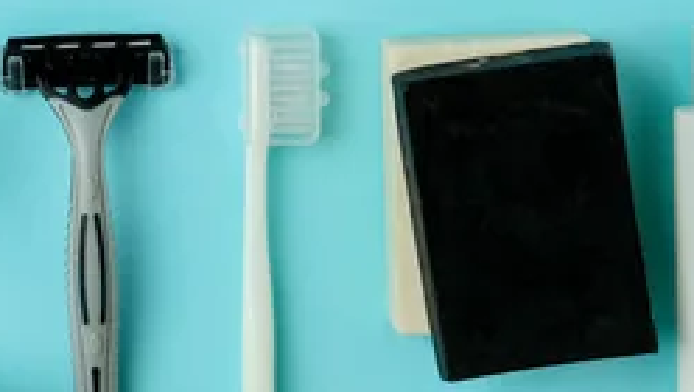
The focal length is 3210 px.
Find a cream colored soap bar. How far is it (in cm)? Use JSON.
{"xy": [395, 152], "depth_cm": 83.1}
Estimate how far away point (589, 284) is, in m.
0.810
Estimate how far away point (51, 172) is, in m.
0.844
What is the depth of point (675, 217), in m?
0.828
